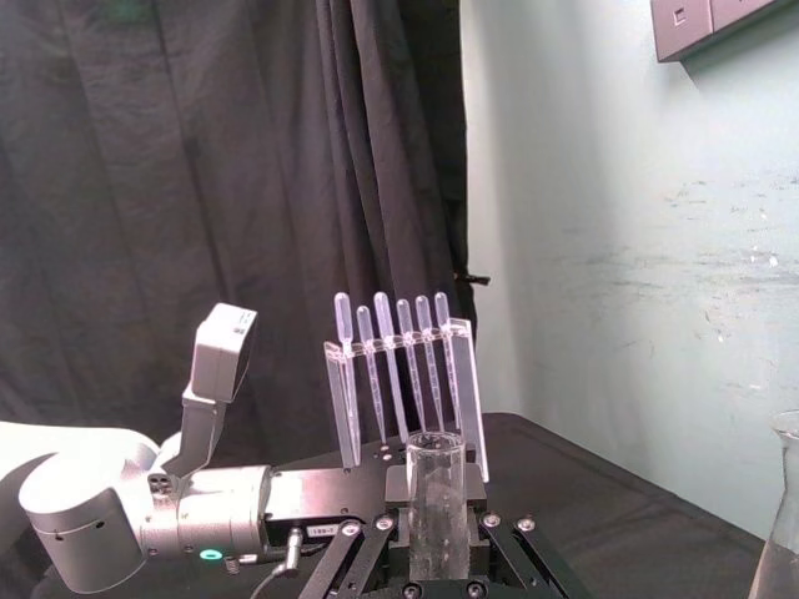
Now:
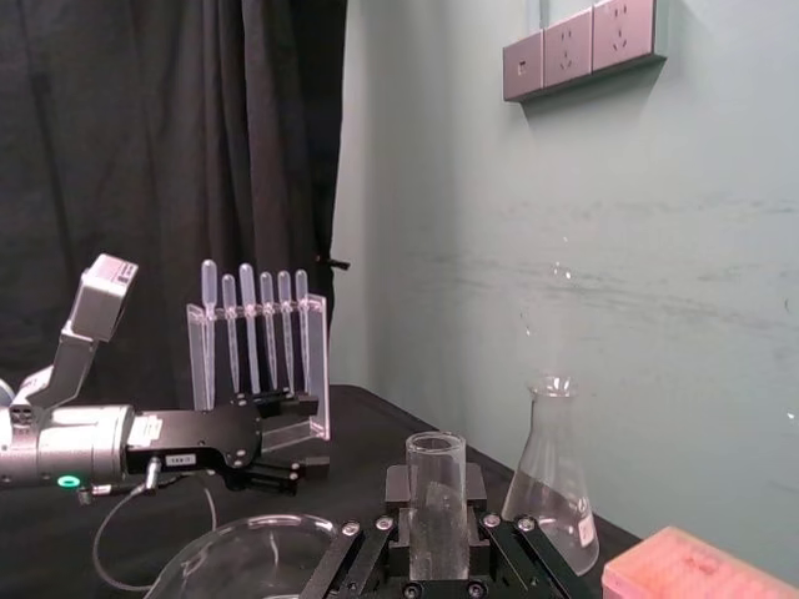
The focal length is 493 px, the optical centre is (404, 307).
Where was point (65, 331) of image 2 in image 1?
[187, 394]
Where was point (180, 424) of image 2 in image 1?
[320, 487]
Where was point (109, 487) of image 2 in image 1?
[254, 556]
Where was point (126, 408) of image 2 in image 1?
[264, 469]
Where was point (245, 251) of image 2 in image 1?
[381, 278]
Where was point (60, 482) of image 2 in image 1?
[203, 555]
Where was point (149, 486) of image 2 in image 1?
[290, 565]
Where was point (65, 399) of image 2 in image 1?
[200, 466]
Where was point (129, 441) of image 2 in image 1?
[267, 508]
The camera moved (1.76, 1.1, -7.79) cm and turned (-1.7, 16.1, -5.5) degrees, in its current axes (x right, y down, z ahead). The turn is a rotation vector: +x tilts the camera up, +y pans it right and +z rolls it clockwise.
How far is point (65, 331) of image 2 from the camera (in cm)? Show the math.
Match in image 1: (187, 394)
Lens distortion: small
Corrected for the turn = (187, 394) rotated by (1.7, -16.1, 5.5) degrees = (-15, 362)
Shift in x = -15 − 65 = -80 px
Pixels from centre = -15 − 404 = -419 px
Depth = (focal length × move right − pixels from centre × move ahead) ÷ shift = (493 × 1.76 − (-419) × (-7.79)) ÷ (-80) = (867.68 − 3264.01) ÷ (-80) = -2396.33 ÷ (-80) = 30.0 cm
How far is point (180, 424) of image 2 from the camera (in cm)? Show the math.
Match in image 1: (320, 487)
Lens distortion: small
Corrected for the turn = (320, 487) rotated by (1.7, -16.1, 5.5) degrees = (149, 471)
Shift in y = 471 − 424 = 47 px
Pixels from centre = 471 − 307 = 164 px
Depth = (focal length × move down − pixels from centre × move ahead) ÷ shift = (493 × 1.1 − 164 × (-7.79)) ÷ 47 = (542.3 − (-1277.56)) ÷ 47 = 1819.86 ÷ 47 = 38.7 cm
